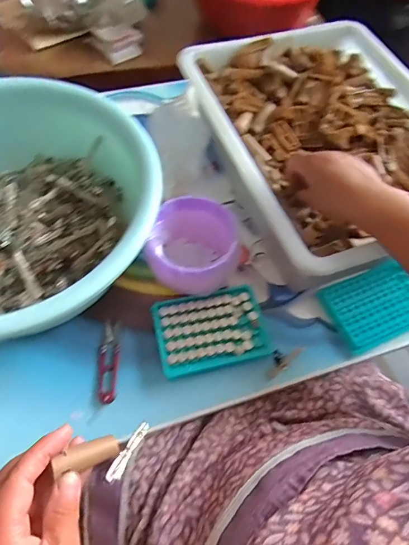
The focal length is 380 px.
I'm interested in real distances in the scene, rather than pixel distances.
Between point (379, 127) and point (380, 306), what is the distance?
25.9cm

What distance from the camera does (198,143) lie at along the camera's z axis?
58.7 centimetres

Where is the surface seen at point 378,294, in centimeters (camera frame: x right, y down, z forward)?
(23.4, 3.0, 51.5)

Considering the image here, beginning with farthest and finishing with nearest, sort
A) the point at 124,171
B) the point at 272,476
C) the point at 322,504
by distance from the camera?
1. the point at 124,171
2. the point at 272,476
3. the point at 322,504

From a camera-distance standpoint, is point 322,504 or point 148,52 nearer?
point 322,504

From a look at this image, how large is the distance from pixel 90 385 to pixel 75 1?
2.435ft

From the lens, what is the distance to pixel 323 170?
42.0cm

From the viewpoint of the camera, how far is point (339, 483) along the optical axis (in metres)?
0.278

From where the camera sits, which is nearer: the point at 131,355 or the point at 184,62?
the point at 131,355

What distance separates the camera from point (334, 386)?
469 mm

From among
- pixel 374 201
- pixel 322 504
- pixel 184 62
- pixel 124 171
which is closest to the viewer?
pixel 322 504

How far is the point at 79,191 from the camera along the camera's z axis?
0.526 metres

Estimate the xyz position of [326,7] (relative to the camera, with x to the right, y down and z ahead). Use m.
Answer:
(0.393, -0.853, 1.232)

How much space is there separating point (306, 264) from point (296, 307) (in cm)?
11.8

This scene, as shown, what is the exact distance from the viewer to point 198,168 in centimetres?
59.2

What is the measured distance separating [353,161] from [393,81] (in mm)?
261

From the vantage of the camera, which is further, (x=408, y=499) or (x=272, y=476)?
(x=272, y=476)

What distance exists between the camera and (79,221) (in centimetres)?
50.5

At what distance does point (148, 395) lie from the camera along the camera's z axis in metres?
0.454

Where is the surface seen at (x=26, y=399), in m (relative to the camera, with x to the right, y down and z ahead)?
(-0.201, 0.143, 0.432)

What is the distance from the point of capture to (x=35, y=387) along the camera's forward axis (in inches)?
17.21

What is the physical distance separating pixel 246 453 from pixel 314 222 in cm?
28.2

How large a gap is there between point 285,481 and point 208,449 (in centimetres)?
12.7
